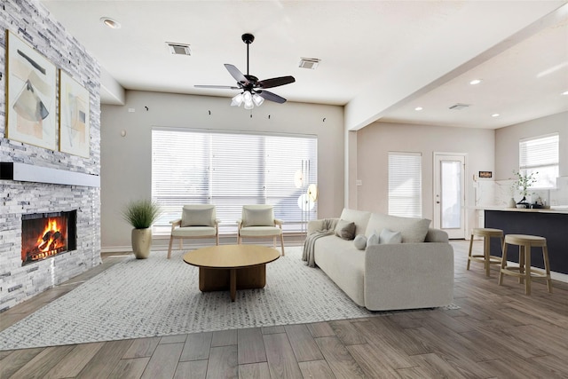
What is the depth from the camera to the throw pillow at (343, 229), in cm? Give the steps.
Edge pixels: (334, 230), (355, 230)
Real span parallel to the image plane ≈ 29.1 cm
Apparent span = 355 - 334 = 21 px
Focal length ≈ 280 px
Depth = focal length × real span / apparent span = 280 × 29.1 / 21 = 388.0 cm
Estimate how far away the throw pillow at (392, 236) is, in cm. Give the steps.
Edge pixels: (379, 236), (401, 236)
Real span parallel to the image plane ≈ 22.4 cm
Apparent span = 401 - 379 = 22 px
Depth = focal length × real span / apparent span = 280 × 22.4 / 22 = 285.1 cm
